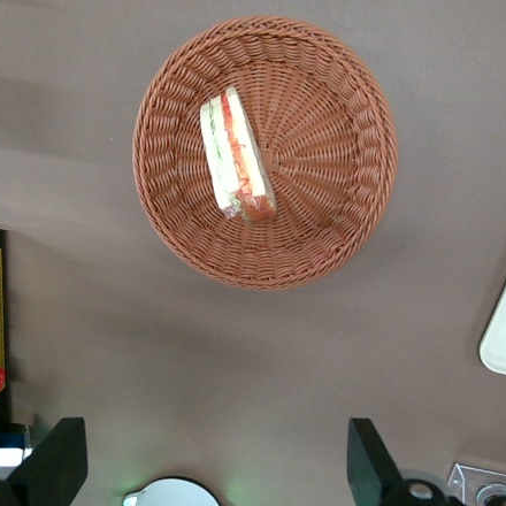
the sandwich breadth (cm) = 5.4
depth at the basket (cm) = 51.6
